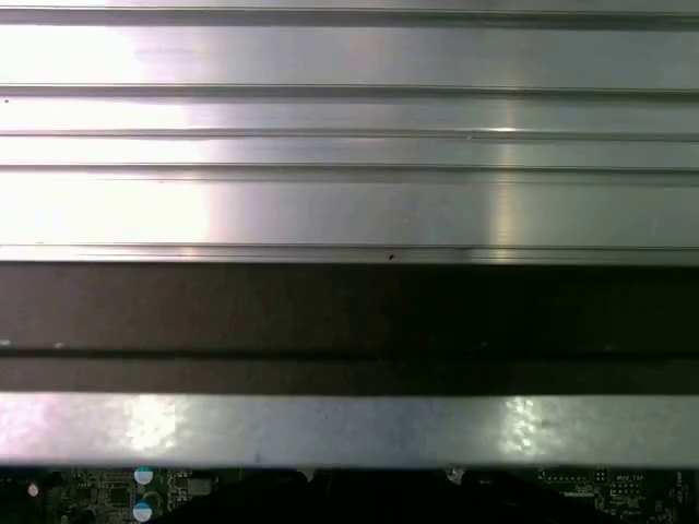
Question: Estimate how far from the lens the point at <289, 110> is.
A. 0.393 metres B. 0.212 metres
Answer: B

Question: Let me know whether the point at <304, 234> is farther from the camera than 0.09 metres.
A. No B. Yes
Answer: B

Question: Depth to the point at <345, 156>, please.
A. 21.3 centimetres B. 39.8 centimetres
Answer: A

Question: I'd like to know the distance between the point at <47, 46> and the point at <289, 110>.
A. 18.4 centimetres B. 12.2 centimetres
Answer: B

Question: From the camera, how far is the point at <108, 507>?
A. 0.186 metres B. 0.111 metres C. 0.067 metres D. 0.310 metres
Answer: A

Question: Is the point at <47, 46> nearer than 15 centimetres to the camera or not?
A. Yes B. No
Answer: B

